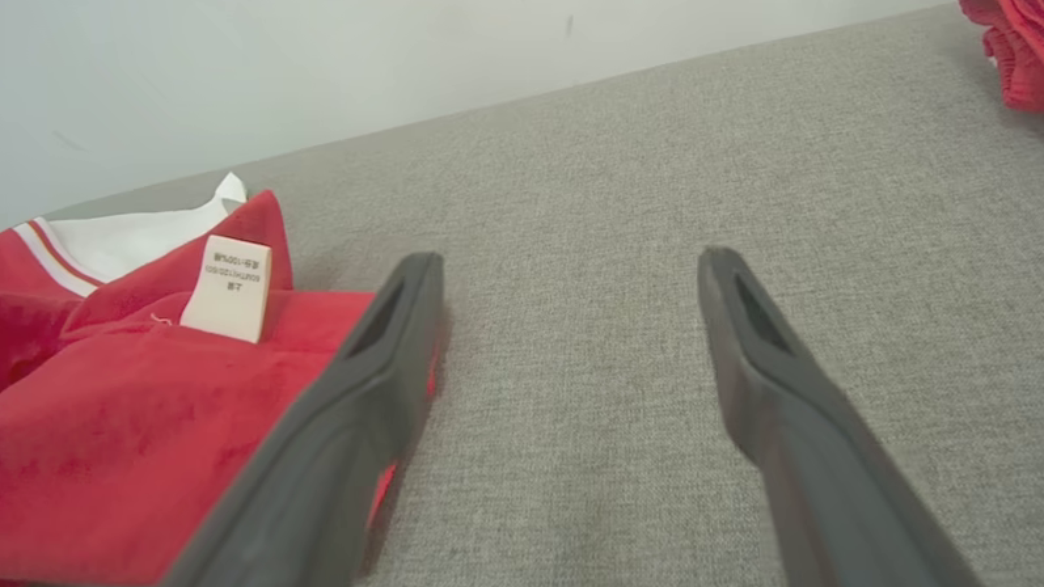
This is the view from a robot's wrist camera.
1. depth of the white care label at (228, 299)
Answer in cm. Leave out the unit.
21.2
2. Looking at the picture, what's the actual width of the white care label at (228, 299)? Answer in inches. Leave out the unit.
1.0
